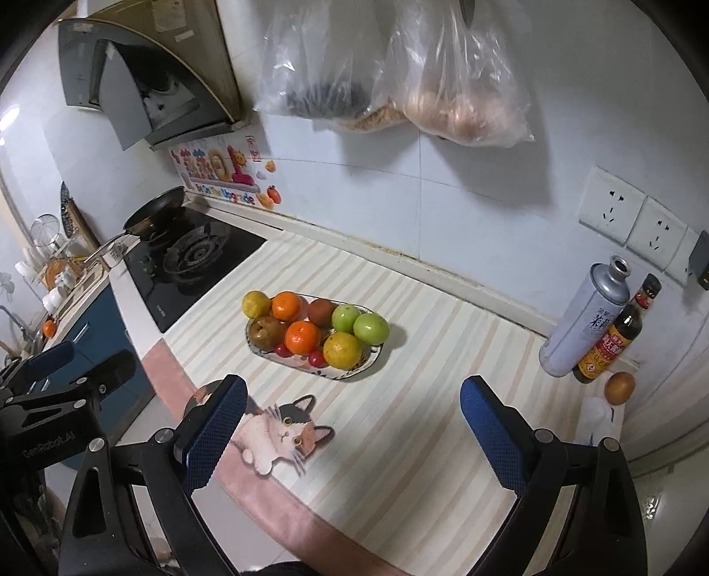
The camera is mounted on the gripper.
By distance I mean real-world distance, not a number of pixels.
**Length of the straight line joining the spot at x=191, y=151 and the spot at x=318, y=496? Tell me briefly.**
Roughly 1.159 m.

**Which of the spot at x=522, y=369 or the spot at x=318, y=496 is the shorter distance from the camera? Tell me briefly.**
The spot at x=318, y=496 is nearer.

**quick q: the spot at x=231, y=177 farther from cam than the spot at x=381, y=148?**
Yes.

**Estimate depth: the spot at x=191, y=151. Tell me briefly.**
Roughly 0.818 m from the viewpoint.

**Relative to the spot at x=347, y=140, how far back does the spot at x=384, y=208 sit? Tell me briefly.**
By about 0.074 m.

